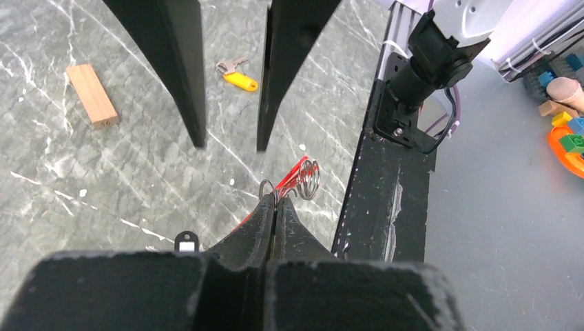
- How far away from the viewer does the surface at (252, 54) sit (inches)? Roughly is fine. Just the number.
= 17
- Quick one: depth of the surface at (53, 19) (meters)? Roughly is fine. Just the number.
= 0.35
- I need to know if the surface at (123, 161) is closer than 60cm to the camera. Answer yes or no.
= Yes.
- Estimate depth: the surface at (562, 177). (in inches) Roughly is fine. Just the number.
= 22
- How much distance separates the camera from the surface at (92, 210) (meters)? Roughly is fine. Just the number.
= 0.28
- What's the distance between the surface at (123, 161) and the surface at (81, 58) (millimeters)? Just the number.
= 143
